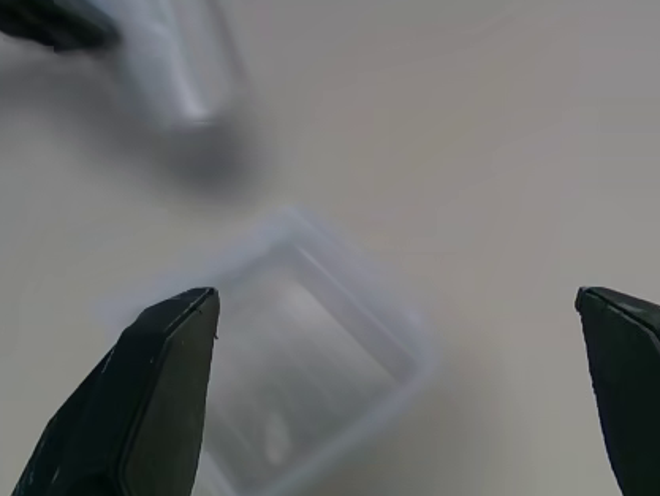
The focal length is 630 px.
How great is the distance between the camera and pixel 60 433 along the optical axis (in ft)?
0.260

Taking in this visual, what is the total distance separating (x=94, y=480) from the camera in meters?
0.073

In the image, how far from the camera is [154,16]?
0.788 feet

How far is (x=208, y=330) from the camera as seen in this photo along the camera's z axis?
0.376ft

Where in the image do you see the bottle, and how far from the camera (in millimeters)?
(174, 15), 242 millimeters

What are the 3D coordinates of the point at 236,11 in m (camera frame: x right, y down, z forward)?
(-0.077, -0.194, 0.521)

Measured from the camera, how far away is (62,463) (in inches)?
2.93

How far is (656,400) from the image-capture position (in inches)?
3.55

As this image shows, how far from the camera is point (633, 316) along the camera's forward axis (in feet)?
0.334

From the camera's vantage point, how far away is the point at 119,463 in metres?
0.075

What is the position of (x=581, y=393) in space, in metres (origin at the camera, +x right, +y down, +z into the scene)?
(0.099, 0.058, 0.240)

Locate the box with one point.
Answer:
(311,354)
